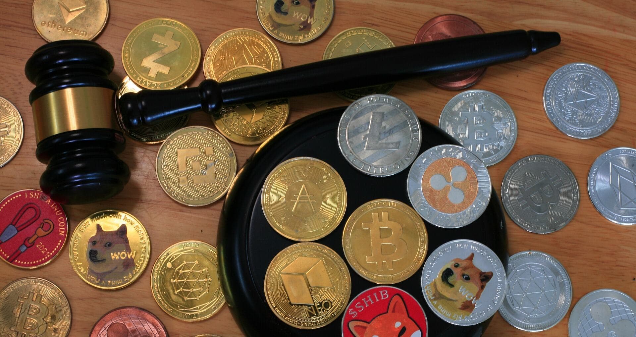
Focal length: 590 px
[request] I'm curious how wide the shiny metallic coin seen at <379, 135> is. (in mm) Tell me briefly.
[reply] The shiny metallic coin seen at <379, 135> is roughly 40mm across.
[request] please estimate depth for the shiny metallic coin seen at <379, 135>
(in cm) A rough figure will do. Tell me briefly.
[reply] In camera coordinates, the shiny metallic coin seen at <379, 135> has a depth of 28cm.
